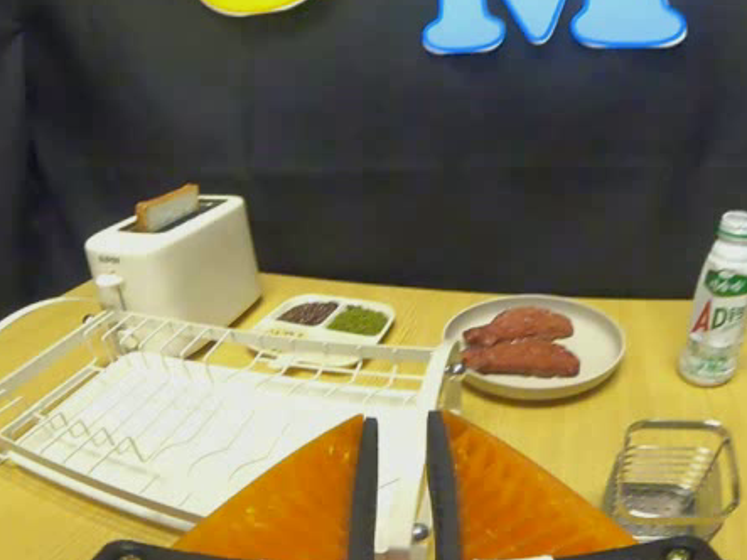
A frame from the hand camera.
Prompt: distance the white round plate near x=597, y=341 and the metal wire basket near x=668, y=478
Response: 25.5 cm

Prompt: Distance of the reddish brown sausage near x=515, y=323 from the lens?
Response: 60.5 cm

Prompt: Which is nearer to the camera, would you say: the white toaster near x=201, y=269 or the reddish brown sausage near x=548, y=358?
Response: the reddish brown sausage

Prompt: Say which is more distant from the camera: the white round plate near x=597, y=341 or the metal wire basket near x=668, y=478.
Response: the white round plate

